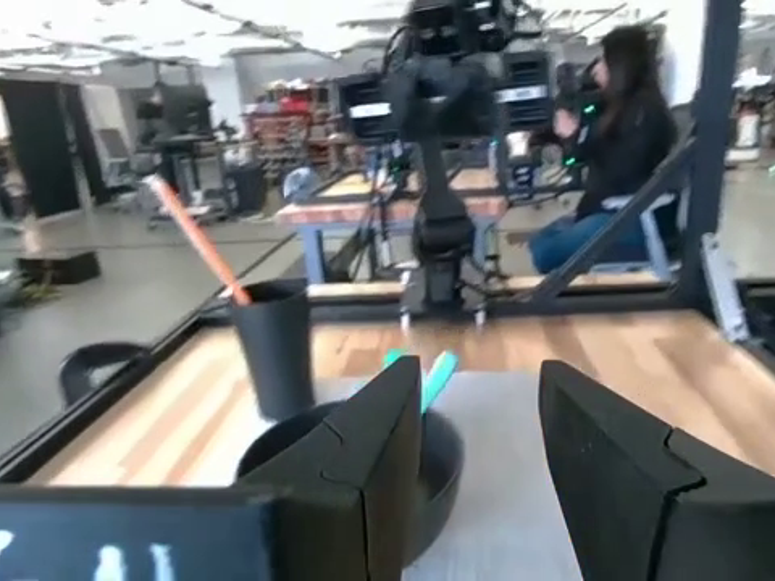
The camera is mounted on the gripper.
Input: Determine if the dark bowl at column 441, row 438 is positioned left of the end effector.
Output: Yes.
Input: Estimate how much forward motion is left before the fingertips draw level with the dark bowl at column 441, row 438. Measure in millimeters. Number only.
Output: 231
